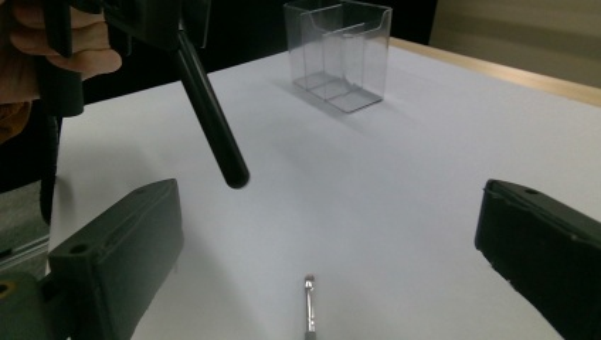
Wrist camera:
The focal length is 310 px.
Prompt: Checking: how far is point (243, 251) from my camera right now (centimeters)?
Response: 21.3 centimeters.

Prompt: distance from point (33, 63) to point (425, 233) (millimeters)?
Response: 288 millimeters.

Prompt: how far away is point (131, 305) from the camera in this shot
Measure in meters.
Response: 0.065 meters.

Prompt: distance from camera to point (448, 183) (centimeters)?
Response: 24.6 centimeters.

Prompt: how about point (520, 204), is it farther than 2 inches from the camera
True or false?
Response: True.

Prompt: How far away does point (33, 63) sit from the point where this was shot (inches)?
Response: 8.0 inches.

